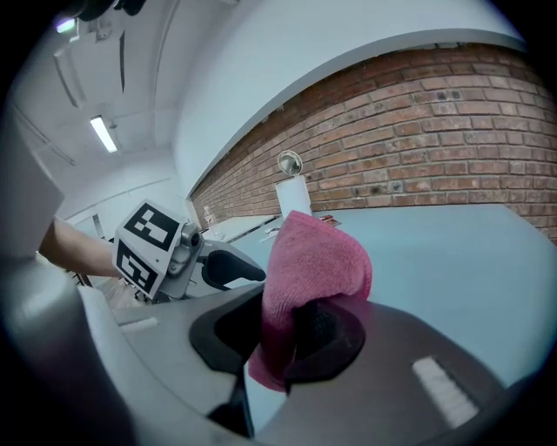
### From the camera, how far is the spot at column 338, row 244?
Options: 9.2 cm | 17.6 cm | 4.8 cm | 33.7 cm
9.2 cm

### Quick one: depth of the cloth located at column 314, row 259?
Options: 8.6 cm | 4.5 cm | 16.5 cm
8.6 cm

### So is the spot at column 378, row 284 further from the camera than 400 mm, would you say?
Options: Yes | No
No

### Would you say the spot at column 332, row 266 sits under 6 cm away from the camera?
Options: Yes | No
No

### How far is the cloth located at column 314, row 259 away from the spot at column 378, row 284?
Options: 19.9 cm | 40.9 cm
19.9 cm

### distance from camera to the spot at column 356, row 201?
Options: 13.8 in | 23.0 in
23.0 in

